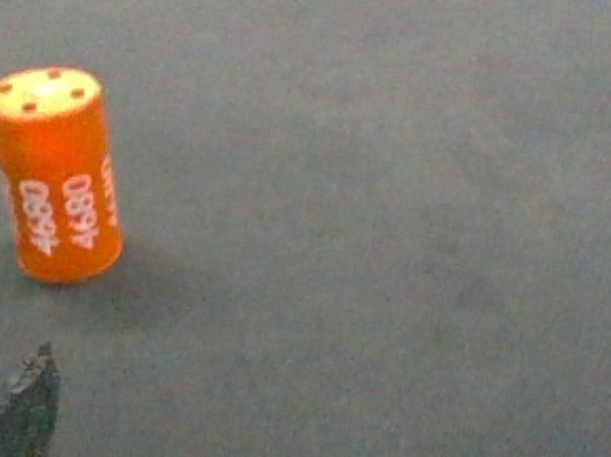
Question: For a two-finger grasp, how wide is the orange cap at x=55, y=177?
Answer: 4.3 cm

